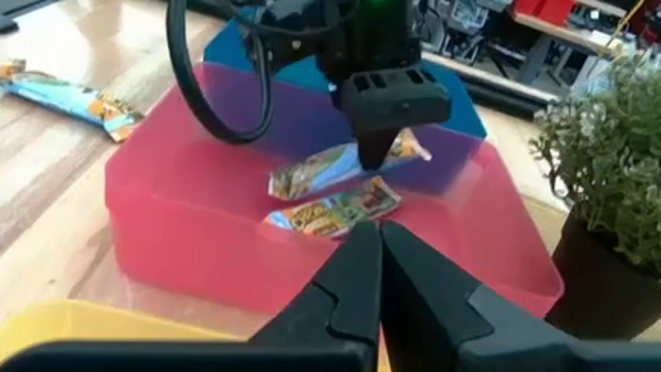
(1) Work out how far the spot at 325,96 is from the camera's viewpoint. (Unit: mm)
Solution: 398 millimetres
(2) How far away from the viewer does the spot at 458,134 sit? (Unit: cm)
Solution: 41.0 centimetres
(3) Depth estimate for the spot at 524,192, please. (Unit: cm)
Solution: 52.5 centimetres
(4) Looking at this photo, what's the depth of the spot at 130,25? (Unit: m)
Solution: 0.575 metres
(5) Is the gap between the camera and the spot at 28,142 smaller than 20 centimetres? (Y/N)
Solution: N
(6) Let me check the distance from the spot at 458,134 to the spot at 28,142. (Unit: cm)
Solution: 32.8 centimetres
